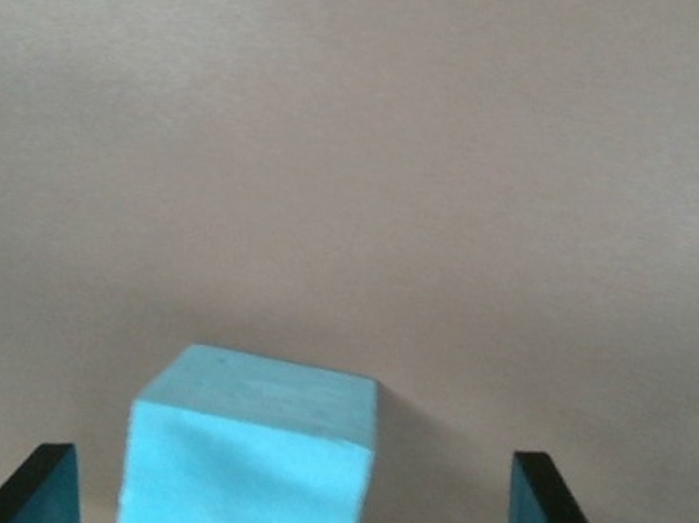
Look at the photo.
(1) Along the approach vector, what's the offset from the TCP to the small matte light blue cube? Answer in a sentence.
Solution: Ignoring sideways offset, the small matte light blue cube is ahead of the fingertips along the gripper's pointing direction by 0.017 m.
(2) Relative to the hand, does the small matte light blue cube fall on the left or right? Answer in a sentence.
Solution: From the hand's current position, the small matte light blue cube is to the left.
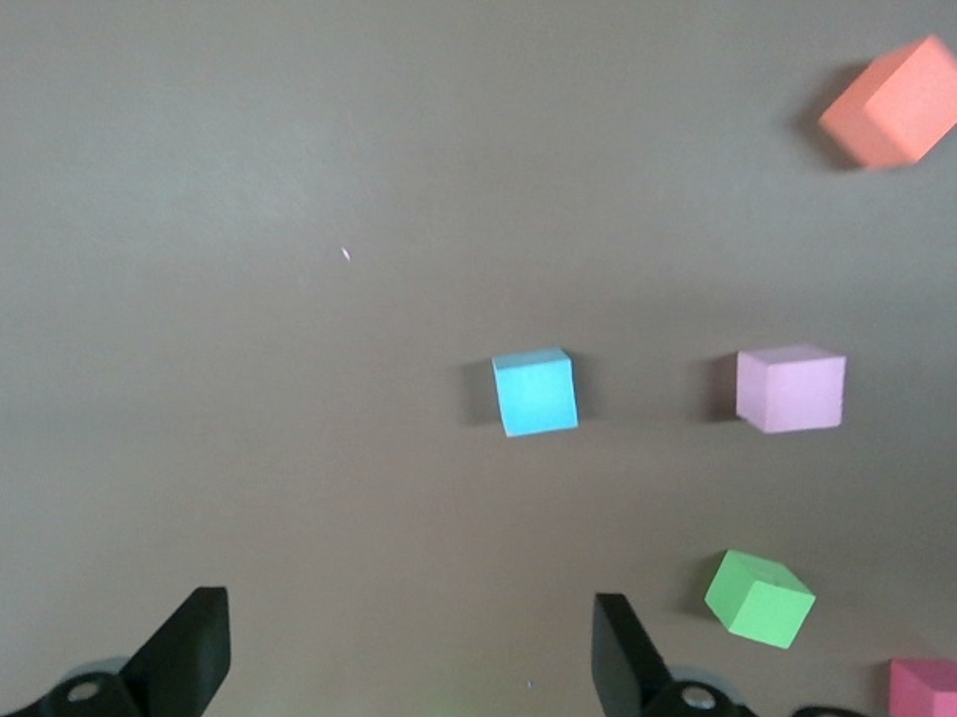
(3) Along the approach vector, what's the offset from the TCP to the small matte light blue cube? Answer in a sentence.
Solution: Ignoring sideways offset, the small matte light blue cube is ahead of the fingertips along the gripper's pointing direction by 0.353 m.
(4) Relative to the hand, does the small matte light blue cube fall on the left or right? Answer in a sentence.
Solution: From the hand's current position, the small matte light blue cube is to the right.
